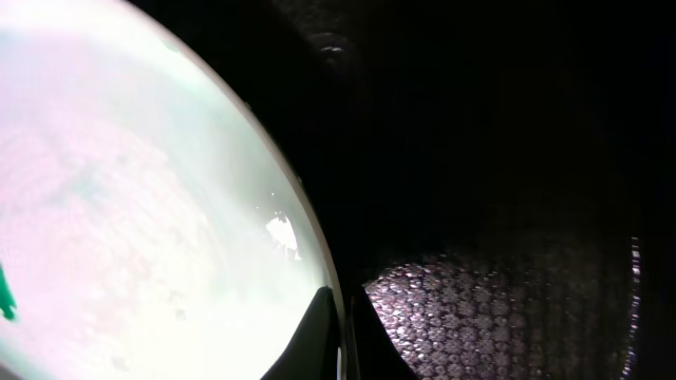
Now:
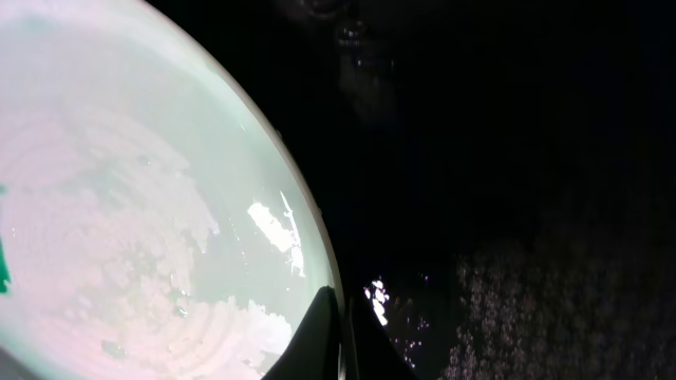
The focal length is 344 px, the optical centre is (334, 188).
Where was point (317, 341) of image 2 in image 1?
on the gripper
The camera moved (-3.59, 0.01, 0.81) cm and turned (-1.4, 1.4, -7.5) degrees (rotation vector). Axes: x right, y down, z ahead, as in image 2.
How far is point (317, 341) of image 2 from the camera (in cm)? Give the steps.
Match in image 1: it moves with the camera, so can't triangulate
Depth ~ 6.4 cm
